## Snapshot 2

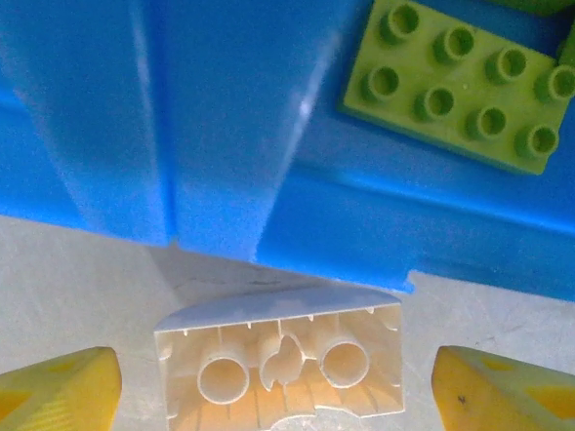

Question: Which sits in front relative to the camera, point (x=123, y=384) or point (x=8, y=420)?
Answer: point (x=8, y=420)

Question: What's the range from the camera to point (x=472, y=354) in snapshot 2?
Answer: 84 millimeters

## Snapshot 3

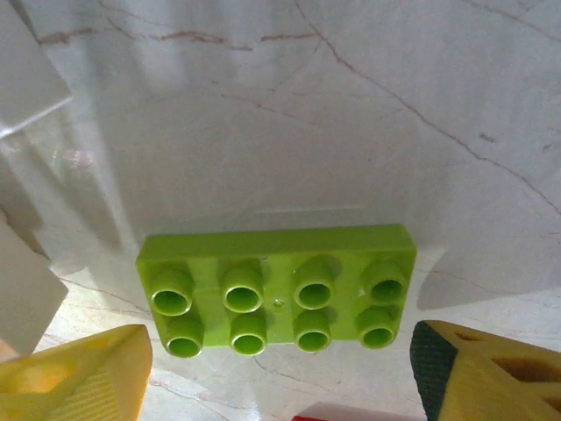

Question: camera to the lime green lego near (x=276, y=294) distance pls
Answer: 83 millimeters

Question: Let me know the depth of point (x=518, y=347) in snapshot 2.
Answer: 134 millimeters

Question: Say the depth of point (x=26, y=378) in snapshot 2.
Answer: 71 millimeters

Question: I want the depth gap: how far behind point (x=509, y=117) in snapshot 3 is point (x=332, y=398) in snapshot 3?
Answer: 55 millimeters

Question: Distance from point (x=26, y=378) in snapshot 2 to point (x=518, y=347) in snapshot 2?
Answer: 146 millimeters

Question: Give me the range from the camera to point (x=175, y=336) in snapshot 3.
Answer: 82 millimeters

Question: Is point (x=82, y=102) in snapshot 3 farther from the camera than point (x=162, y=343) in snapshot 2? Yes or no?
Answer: no

